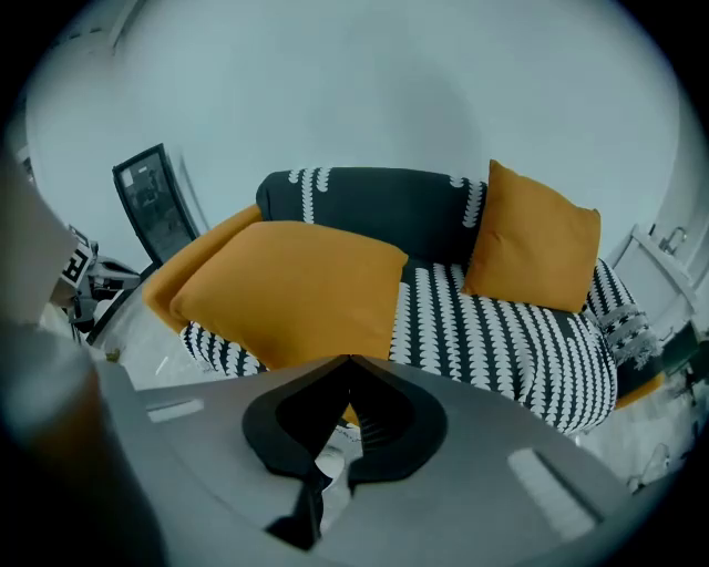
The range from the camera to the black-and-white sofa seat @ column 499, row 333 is 333mm.
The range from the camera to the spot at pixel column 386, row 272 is 362mm.
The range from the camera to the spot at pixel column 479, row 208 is 461mm.
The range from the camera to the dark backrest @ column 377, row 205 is 561mm.
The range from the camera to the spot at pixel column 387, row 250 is 395mm.
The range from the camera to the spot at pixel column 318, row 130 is 499mm.
